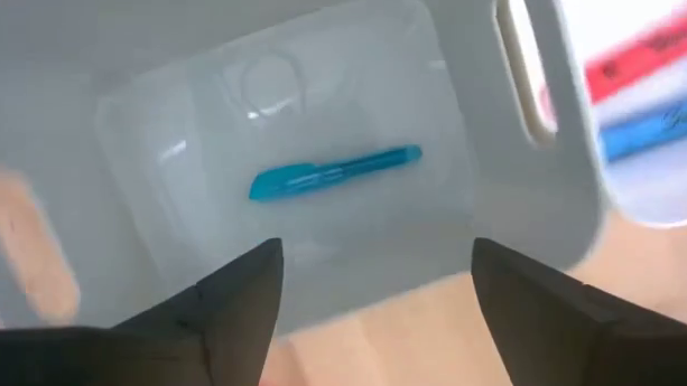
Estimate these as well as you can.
Checking: how far is point (485, 115) from my camera right now (millimeters)? Roughly is fine. Spell it out.
Answer:
one hundred sixty-nine millimetres
the depth at the light-blue marker seen at (331, 172) (millimeters)? Roughly is fine. Spell it out.
Answer:
one hundred eighty-five millimetres
Depth of point (466, 322) from the viewer (millimeters)? Roughly is fine. Spell it out.
Answer:
two hundred eight millimetres
Between point (485, 115) and the light-blue marker seen at (331, 172), what's the distance (millimeters)? Roughly is fine. Spell it out.
Answer:
seventy-nine millimetres
Between point (429, 152) and point (553, 341), which is nearer the lens?
Answer:
point (553, 341)
